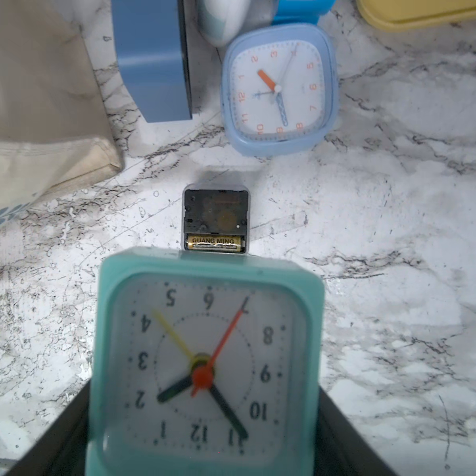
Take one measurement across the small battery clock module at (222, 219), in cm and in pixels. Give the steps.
Physical size ~ 5.9 cm
Edges: (182, 217), (248, 221)
Size in pixels = sqrt((248 - 182)**2 + (221 - 217)**2) = 66 px
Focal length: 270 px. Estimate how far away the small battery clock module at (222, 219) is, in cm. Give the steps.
Depth = focal length * physical size / size in pixels = 270 * 5.9 / 66 = 24.1 cm
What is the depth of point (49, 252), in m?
0.29
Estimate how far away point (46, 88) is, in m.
0.21
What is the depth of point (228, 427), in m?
0.07
